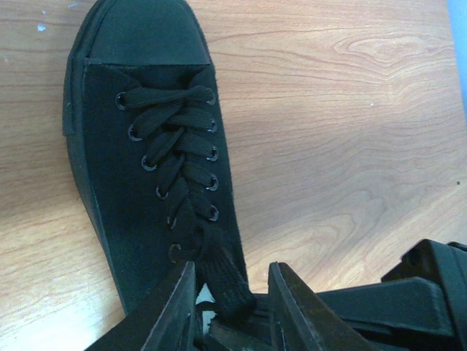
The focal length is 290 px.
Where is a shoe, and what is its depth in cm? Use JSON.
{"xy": [143, 128], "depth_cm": 14.2}
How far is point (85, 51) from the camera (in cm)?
14.0
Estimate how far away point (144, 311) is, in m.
0.061
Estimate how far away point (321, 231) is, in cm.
27.0
